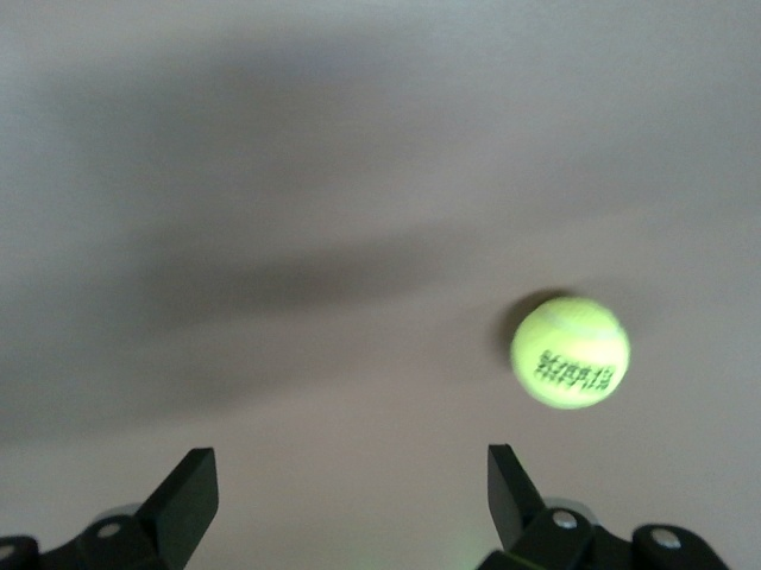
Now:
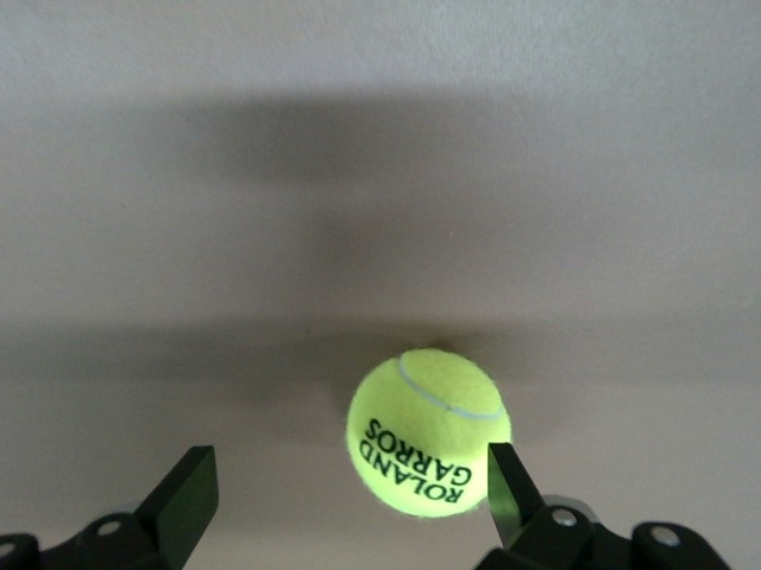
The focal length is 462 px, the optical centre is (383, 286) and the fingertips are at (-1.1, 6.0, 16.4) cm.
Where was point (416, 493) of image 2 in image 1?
[579, 392]
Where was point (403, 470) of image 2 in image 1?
[569, 381]
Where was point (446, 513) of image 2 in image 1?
[596, 401]
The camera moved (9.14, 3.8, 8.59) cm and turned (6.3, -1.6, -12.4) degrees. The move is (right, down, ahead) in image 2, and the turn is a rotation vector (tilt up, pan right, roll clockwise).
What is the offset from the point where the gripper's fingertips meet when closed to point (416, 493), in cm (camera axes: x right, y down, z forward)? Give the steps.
Match in image 1: (579, 392)
Lens distortion: small
Without the rotation = (579, 392) rotated by (-6.3, 1.6, 12.4) degrees = (568, 492)
Shift in x = 568 − 416 = 152 px
Pixels from centre = 568 − 383 = 185 px
Depth = (focal length × move right − pixels from centre × move ahead) ÷ shift = (462 × 9.14 − 185 × 8.59) ÷ 152 = (4222.68 − 1589.15) ÷ 152 = 2633.53 ÷ 152 = 17.3 cm
Right of the camera = (x − centre x) × depth ÷ focal length = (416 − 383) × 17.3 ÷ 462 = 1.2 cm
Down from the camera = (y − centre y) × depth ÷ focal length = (493 − 286) × 17.3 ÷ 462 = 7.8 cm
From the fingertips = (right, down, depth) − fingertips = (1.2, 7.8, 17.3) − (-1.1, 6.0, 16.4) = (2.3, 1.8, 0.9) cm
Is that point where the fingertips would close? no
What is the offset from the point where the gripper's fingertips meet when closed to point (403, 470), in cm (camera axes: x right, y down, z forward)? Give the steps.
Match in image 1: (569, 381)
Lens distortion: small
Without the rotation = (569, 381) rotated by (-6.3, 1.6, 12.4) degrees = (559, 478)
Shift in x = 559 − 403 = 156 px
Pixels from centre = 559 − 383 = 176 px
Depth = (focal length × move right − pixels from centre × move ahead) ÷ shift = (462 × 9.14 − 176 × 8.59) ÷ 156 = (4222.68 − 1511.84) ÷ 156 = 2710.84 ÷ 156 = 17.4 cm
Right of the camera = (x − centre x) × depth ÷ focal length = (403 − 383) × 17.4 ÷ 462 = 0.8 cm
Down from the camera = (y − centre y) × depth ÷ focal length = (470 − 286) × 17.4 ÷ 462 = 6.9 cm
From the fingertips = (right, down, depth) − fingertips = (0.8, 6.9, 17.4) − (-1.1, 6.0, 16.4) = (1.9, 0.9, 1.0) cm
Is that point where the fingertips would close? maybe
